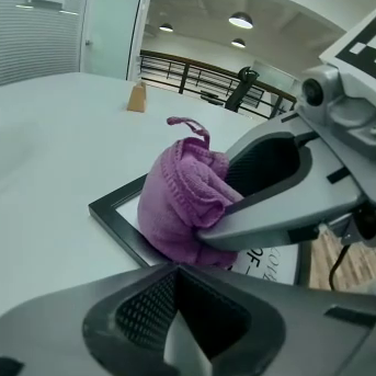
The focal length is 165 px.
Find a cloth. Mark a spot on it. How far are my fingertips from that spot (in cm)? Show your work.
Where the fingertips would meet: pixel (187, 255), depth ≈ 11.0 cm
Cloth: pixel (179, 205), depth ≈ 9.8 cm
Ahead = object depth − fingertip depth = 9.8 − 11.0 = -1.2 cm
Right of the fingertips ≈ -0.6 cm
Down from the fingertips ≈ -3.8 cm
Straight-line distance = √(ahead² + right² + down²) = √((-1.2)² + (-0.6)² + (-3.8)²) = 4.0 cm
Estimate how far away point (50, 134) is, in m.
0.232
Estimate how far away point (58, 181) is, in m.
0.162
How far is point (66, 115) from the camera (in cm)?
29.6
